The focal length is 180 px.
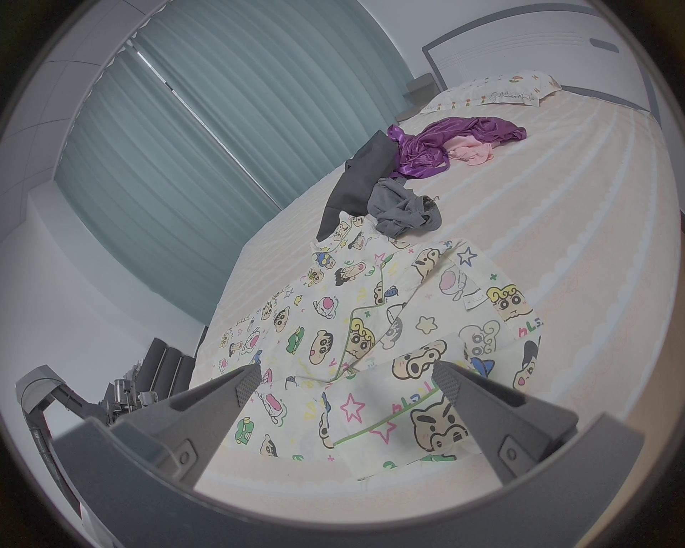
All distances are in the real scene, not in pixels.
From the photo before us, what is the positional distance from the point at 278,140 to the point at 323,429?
1.631 meters

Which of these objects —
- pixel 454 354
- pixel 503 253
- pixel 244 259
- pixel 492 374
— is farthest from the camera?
pixel 244 259

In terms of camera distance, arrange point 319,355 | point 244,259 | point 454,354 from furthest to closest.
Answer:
point 244,259 > point 319,355 > point 454,354

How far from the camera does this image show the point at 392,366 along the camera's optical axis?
5.88 inches

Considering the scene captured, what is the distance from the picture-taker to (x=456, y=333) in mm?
163

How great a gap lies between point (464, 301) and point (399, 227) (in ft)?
0.525

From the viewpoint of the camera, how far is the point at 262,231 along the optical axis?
3.883 ft

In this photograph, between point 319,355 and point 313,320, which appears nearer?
point 319,355

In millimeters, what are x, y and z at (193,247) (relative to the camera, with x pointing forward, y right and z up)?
(1459, -1417, 260)

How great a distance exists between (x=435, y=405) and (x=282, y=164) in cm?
161.3

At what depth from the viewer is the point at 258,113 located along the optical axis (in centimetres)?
102.4

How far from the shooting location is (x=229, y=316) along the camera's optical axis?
57.3 cm

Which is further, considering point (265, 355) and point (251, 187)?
point (251, 187)

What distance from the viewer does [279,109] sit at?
3.431 ft

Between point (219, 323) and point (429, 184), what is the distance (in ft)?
2.583

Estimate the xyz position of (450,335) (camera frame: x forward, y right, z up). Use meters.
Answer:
(0.160, 0.105, -0.059)

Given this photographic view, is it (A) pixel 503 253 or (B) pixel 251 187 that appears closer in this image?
(A) pixel 503 253

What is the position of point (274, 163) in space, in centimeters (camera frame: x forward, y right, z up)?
(126.7, -53.2, 86.9)

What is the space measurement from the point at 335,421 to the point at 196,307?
237.7 cm

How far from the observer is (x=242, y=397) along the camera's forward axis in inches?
2.74

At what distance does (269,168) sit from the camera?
127.5 centimetres

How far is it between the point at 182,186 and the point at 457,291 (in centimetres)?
190.6

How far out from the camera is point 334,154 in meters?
1.337
